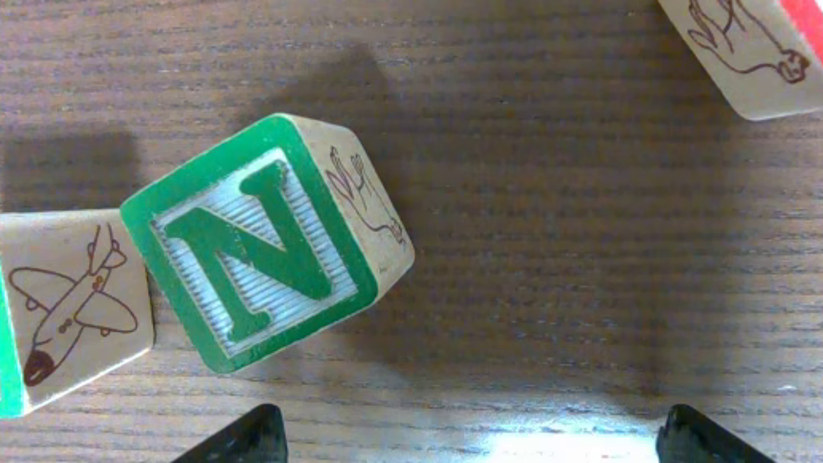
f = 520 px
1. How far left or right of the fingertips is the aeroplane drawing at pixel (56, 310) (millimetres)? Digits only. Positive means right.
-66
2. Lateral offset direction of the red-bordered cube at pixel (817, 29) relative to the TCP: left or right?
right
